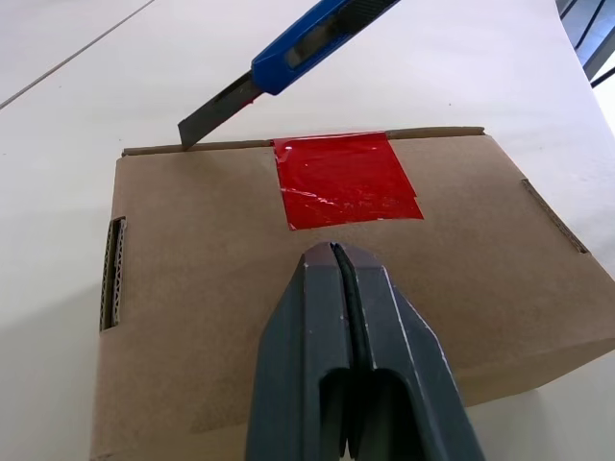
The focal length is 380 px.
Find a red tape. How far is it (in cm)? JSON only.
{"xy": [344, 178], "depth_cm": 13.2}
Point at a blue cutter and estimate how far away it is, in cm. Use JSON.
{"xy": [333, 21], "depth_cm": 11.5}
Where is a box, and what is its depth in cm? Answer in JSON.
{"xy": [513, 295], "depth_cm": 10.7}
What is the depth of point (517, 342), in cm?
9.8
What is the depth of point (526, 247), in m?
0.121
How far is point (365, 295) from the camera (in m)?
0.068
